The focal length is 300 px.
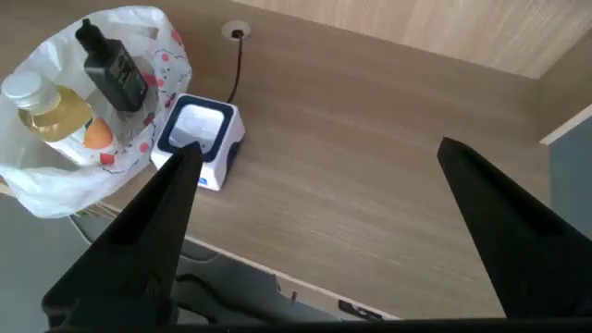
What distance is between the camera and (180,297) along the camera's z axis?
99.0cm

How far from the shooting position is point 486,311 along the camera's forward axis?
0.37 meters

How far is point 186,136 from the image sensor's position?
0.40 m

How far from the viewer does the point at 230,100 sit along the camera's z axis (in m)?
0.48

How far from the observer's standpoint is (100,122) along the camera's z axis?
363 mm

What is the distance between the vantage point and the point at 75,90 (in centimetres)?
46.6
